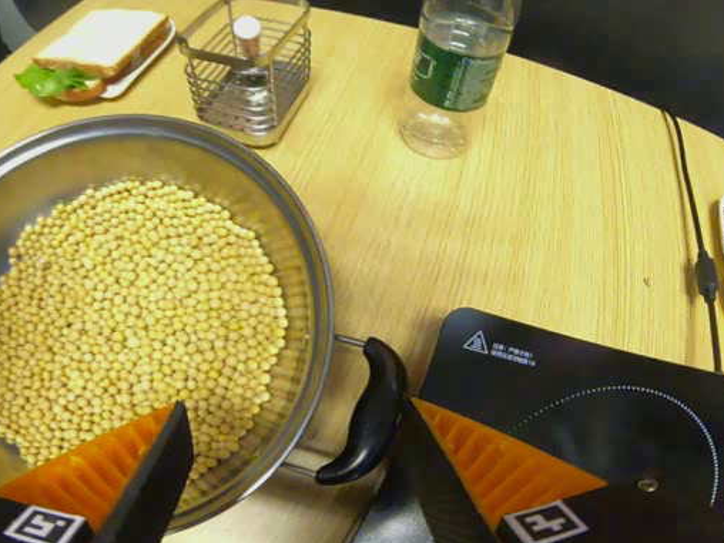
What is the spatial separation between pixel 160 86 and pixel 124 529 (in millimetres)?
413

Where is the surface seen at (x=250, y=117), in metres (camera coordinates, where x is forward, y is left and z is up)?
(0.323, 0.084, 0.133)

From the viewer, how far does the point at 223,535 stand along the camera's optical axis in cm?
21.2

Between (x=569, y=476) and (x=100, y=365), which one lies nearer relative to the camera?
(x=569, y=476)

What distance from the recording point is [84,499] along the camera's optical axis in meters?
0.082

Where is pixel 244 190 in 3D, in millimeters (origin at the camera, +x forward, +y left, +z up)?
(251, 67, 52)

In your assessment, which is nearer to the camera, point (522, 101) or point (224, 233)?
point (224, 233)

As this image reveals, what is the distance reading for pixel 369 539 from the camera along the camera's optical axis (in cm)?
18.5

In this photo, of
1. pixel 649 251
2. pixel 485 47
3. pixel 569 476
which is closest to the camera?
pixel 569 476

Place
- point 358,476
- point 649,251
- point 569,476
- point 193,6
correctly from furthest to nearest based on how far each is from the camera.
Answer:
point 193,6 → point 649,251 → point 358,476 → point 569,476

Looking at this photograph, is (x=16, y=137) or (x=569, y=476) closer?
(x=569, y=476)

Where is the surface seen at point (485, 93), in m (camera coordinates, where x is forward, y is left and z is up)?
(0.288, -0.090, 0.136)

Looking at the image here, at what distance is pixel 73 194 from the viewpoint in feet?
0.836

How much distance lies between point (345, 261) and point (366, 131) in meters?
0.138

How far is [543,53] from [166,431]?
1.838 feet

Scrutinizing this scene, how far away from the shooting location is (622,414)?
22.9cm

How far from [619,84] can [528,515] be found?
568 millimetres

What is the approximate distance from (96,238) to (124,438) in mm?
192

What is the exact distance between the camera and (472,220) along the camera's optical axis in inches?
13.12

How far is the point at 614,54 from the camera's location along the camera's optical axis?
16.61 inches

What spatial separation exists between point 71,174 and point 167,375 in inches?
6.21

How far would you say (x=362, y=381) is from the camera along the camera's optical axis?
26.7cm

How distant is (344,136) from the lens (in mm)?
361
